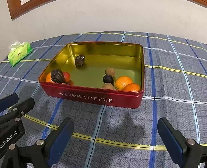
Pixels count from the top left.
Operator: Quick check: how far is the dark round fruit at (108, 79) from the spot at (172, 46)?
Robot: roughly 12.8in
Operator: Which one is closer to the lens, the spot at (176, 151) or the dark round fruit at (108, 79), in this image?
Robot: the spot at (176, 151)
Operator: Checking: how far is the red toffee tin at (97, 98) from my camera right now?
Robot: roughly 8.4in
Operator: whether the spot at (104, 105) is farther from the viewer than the spot at (26, 67)
Reply YES or NO.
Robot: NO
Operator: Estimate the distance from the camera to the spot at (172, 46).
Robot: roughly 14.6in
Operator: Looking at this photo, is the spot at (107, 115) or the spot at (110, 32) farther from where the picture was taken?
Robot: the spot at (110, 32)
Operator: What distance separates the spot at (42, 22) from the camera?
Robot: roughly 24.0in
